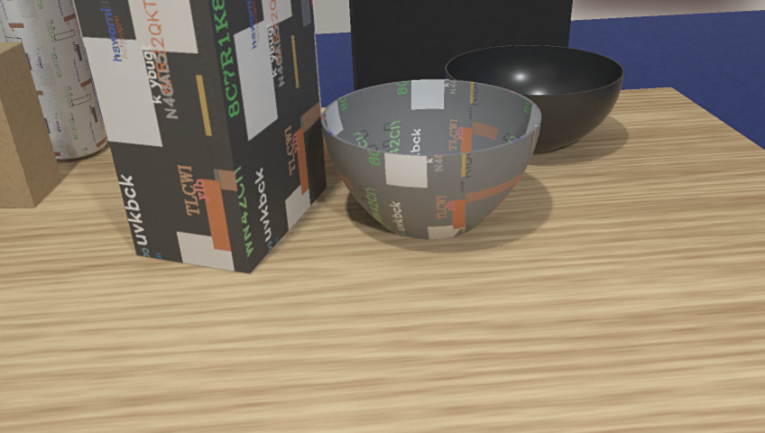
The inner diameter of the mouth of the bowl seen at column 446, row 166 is 13.1 centimetres.
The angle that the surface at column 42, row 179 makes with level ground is 90°.
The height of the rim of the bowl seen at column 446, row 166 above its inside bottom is 6.8 centimetres.
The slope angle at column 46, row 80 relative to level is 90°.
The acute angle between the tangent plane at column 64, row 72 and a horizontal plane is 90°.
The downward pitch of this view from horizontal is 29°.
